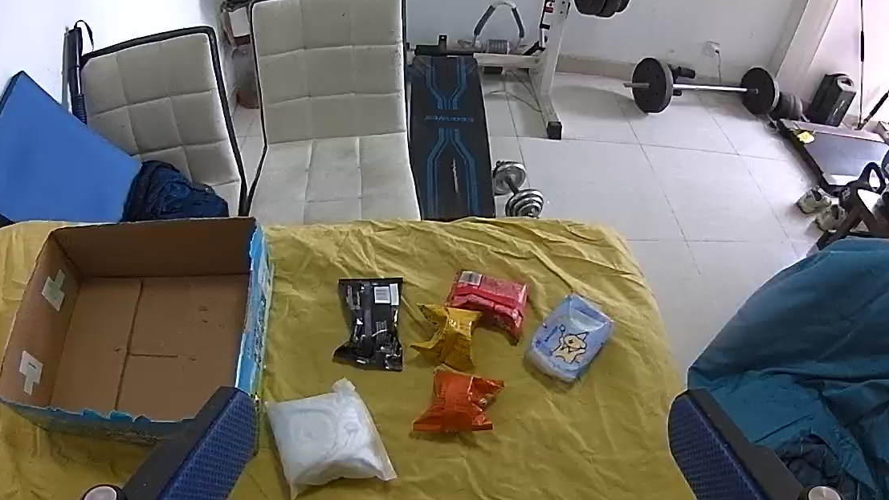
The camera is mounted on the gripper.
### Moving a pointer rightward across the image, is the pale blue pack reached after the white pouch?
Yes.

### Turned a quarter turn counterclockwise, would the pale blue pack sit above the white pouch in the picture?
Yes.

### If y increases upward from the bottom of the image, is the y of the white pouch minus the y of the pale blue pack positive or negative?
Negative.

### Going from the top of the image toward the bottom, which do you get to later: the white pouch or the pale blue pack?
The white pouch.

